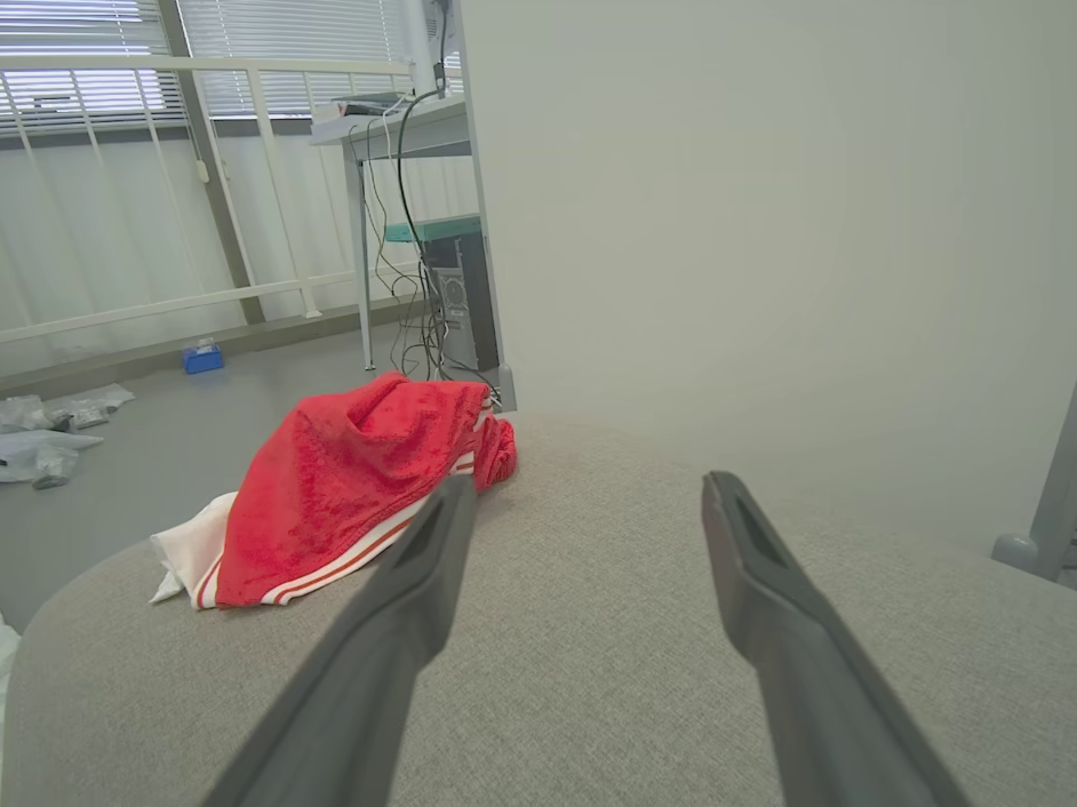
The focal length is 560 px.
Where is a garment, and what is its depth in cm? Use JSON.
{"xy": [352, 492], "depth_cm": 34.8}
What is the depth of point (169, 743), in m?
0.254
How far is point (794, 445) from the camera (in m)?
0.708
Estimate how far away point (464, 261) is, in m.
1.510
